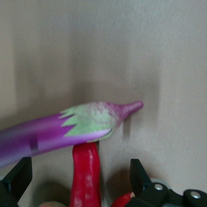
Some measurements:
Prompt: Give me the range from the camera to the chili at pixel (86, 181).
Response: 15.6 centimetres

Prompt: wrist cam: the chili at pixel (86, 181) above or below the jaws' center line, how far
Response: 0.8 centimetres down

